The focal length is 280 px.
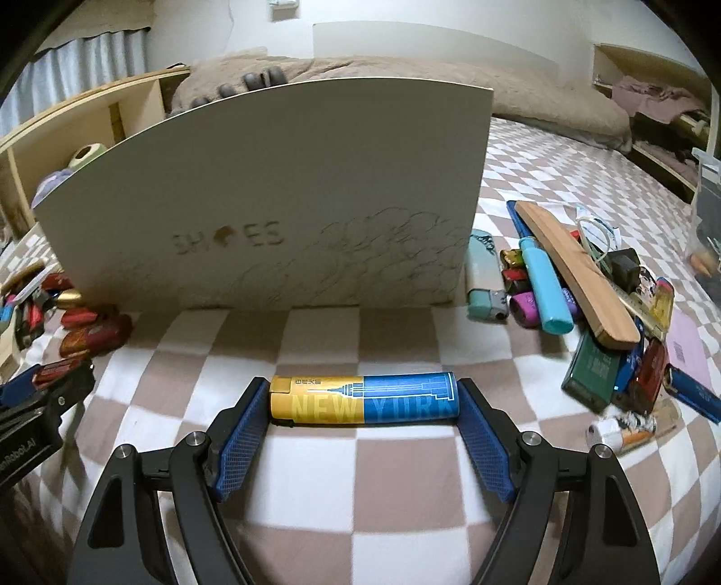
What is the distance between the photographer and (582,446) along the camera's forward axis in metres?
0.086

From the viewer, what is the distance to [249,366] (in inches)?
5.01

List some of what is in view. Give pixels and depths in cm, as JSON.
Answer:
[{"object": "box", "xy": [271, 189], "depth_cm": 10.9}]

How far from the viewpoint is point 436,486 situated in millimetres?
86

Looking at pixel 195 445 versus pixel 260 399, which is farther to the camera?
pixel 260 399

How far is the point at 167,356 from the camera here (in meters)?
0.130

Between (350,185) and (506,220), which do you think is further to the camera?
(506,220)

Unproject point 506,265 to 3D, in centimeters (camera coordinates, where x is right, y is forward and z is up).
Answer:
(10.2, 17.7, 3.1)

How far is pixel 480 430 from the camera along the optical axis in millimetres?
80

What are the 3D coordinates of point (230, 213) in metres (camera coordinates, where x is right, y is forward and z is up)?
(-0.063, 0.116, 0.045)

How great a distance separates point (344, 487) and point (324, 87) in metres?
0.148

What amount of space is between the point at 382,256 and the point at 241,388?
0.095 m

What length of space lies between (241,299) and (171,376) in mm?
64

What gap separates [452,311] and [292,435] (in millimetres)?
107

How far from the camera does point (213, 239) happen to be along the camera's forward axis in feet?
0.413

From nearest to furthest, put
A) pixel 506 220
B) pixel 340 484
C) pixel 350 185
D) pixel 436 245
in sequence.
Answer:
pixel 340 484, pixel 350 185, pixel 436 245, pixel 506 220

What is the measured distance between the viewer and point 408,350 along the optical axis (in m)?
0.134

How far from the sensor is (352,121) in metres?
0.089
